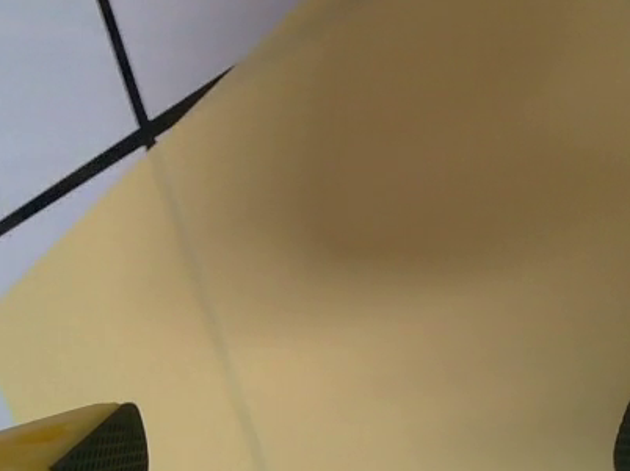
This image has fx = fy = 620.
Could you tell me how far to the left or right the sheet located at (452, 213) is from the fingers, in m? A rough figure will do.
It's 0.01 m right.
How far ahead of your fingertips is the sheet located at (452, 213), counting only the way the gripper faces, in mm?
The sheet located at (452, 213): 23 mm.
